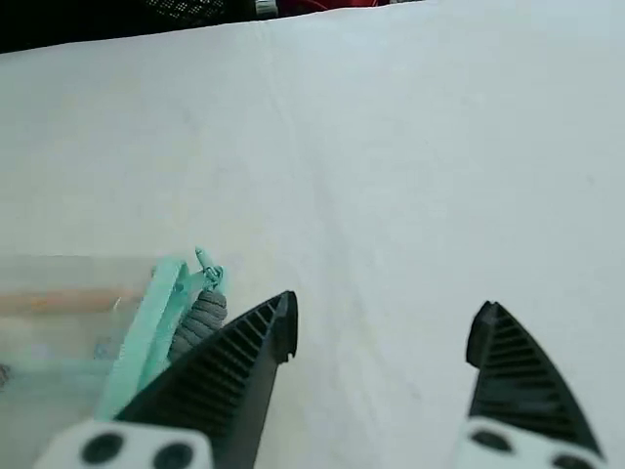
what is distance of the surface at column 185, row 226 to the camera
26 cm
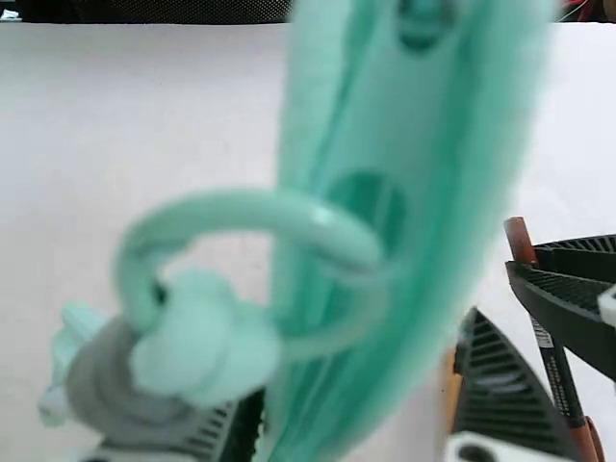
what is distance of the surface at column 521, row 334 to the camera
23 cm
